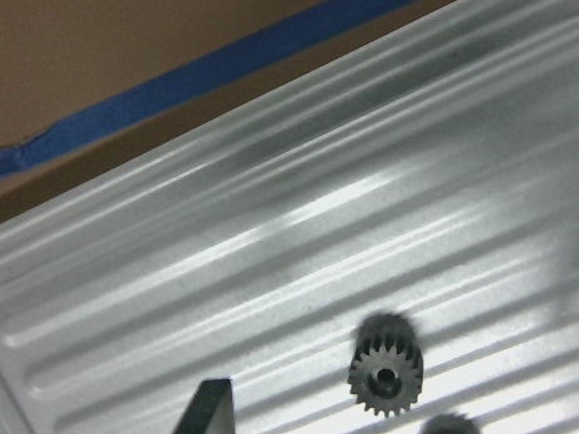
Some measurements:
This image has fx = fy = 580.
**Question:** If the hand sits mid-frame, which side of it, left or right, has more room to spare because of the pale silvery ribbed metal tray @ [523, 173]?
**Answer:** left

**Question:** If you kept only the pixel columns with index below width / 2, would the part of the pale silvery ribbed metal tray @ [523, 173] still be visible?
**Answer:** no

